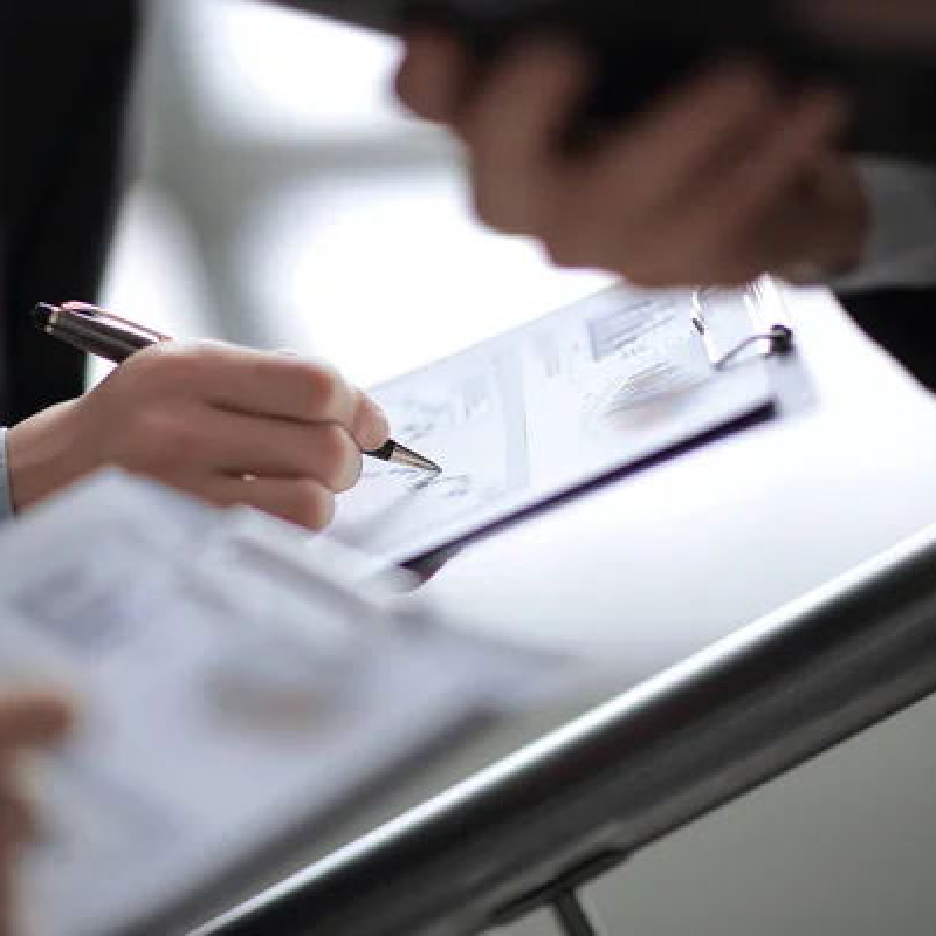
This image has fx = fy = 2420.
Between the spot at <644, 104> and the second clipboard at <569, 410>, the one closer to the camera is the spot at <644, 104>.
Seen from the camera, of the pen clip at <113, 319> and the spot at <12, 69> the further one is the spot at <12, 69>.
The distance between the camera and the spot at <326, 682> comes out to 55.5 centimetres.
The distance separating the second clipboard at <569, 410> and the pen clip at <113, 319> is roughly 18.7 centimetres.
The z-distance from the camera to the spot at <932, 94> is 56.0 centimetres.
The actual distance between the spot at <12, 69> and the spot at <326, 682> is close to 62.9 centimetres.
